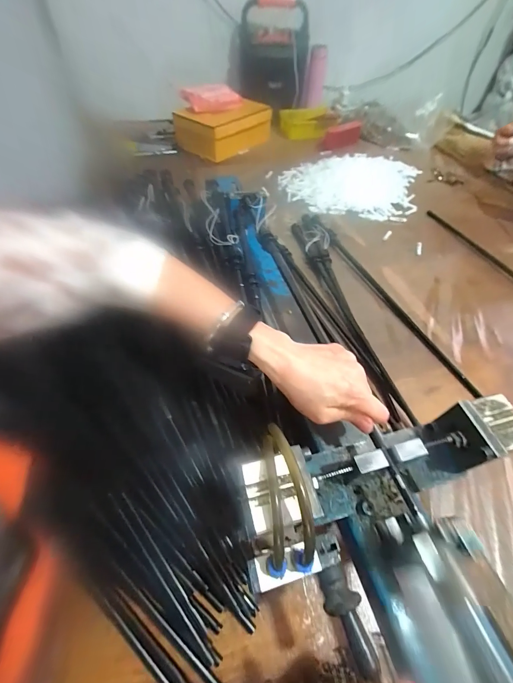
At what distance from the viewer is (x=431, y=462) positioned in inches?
12.18

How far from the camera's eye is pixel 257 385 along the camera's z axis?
353mm

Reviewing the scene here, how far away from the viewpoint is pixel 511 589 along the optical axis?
0.330m

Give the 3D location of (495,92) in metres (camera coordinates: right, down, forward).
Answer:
(1.025, -1.072, 1.289)

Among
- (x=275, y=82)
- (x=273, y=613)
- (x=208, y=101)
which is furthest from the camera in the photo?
(x=275, y=82)

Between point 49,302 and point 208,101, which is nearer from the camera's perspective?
point 49,302

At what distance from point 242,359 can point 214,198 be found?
1.146 ft

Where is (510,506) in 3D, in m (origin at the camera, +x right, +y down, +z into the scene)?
(0.321, 0.209, 0.379)

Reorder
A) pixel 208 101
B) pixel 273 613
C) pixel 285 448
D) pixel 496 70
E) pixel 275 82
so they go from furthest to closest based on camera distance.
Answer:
1. pixel 496 70
2. pixel 275 82
3. pixel 208 101
4. pixel 273 613
5. pixel 285 448

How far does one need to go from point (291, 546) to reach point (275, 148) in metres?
1.168

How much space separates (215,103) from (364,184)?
1.632ft

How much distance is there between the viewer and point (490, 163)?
0.798 metres

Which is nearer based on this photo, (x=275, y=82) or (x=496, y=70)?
(x=275, y=82)

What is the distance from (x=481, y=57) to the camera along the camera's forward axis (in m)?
1.194

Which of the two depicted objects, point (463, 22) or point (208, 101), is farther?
point (463, 22)

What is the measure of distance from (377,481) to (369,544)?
56 mm

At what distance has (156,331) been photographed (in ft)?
1.138

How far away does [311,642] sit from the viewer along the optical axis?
296 mm

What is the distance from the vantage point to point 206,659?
0.911 feet

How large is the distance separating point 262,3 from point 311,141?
1.211 ft

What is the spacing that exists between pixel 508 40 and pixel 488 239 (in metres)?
0.975

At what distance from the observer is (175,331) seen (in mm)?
345

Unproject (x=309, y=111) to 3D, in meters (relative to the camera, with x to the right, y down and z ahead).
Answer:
(0.171, -0.745, 0.974)
